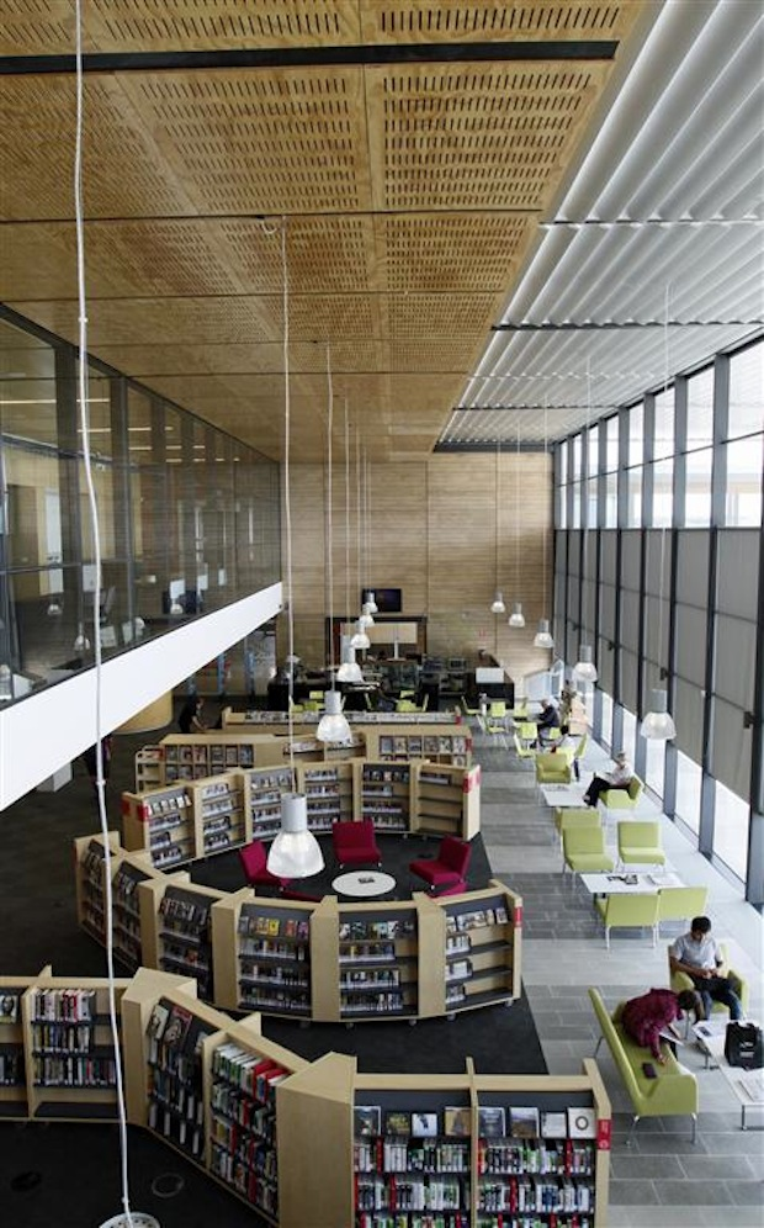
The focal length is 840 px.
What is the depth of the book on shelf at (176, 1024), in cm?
608.6
